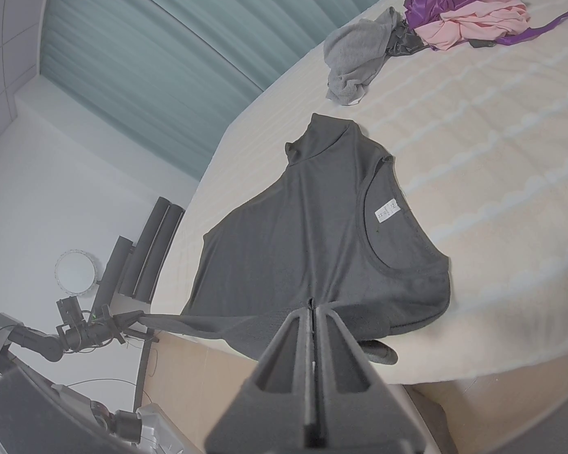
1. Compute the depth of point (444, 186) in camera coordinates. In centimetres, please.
Depth: 19.8 cm.
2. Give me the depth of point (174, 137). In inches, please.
83.0 in from the camera.
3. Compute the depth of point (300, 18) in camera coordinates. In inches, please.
Point (300, 18) sits about 40.8 in away.
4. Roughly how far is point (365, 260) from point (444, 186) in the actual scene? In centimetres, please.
It comes to 12.8 cm.
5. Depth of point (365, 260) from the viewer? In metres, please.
Estimated at 0.242 m.
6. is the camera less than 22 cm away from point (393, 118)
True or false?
false
